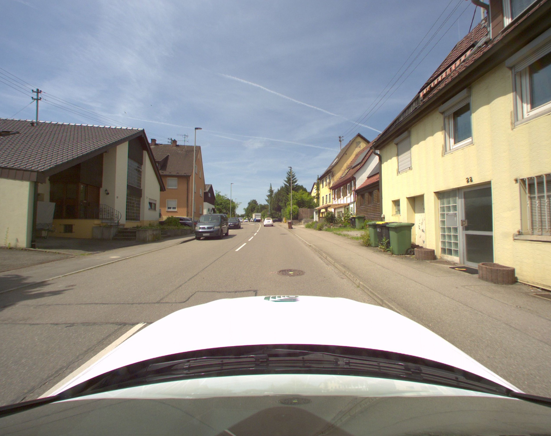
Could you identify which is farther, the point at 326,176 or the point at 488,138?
the point at 326,176

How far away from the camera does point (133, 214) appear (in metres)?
17.0

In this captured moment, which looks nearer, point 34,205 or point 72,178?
point 34,205

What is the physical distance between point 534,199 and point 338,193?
811 inches

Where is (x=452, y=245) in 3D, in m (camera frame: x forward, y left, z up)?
(5.78, -4.90, -0.74)

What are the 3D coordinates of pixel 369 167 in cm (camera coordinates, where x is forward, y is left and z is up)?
(1907, -862, 451)

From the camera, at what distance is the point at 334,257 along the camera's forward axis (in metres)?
7.12

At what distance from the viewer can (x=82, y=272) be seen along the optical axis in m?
6.43

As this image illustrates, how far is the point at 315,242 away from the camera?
1174cm

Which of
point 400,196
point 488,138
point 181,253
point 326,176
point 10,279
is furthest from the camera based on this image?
point 326,176

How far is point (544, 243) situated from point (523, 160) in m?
1.57

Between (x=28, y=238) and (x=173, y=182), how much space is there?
19.9 metres

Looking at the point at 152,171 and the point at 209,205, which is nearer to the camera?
the point at 152,171

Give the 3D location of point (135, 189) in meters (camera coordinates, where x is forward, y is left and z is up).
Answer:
(16.88, 11.09, 2.25)

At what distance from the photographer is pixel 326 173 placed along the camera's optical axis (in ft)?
93.6

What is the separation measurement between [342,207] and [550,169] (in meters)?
19.3

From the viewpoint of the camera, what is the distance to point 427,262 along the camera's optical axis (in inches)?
231

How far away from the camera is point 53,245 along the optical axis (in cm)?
950

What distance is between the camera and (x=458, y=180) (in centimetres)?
546

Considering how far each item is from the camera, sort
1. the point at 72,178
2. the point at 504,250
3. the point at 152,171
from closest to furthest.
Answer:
the point at 504,250, the point at 72,178, the point at 152,171

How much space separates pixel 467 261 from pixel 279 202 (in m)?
47.8

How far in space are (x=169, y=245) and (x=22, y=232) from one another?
5583mm

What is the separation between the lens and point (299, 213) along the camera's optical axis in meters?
37.0
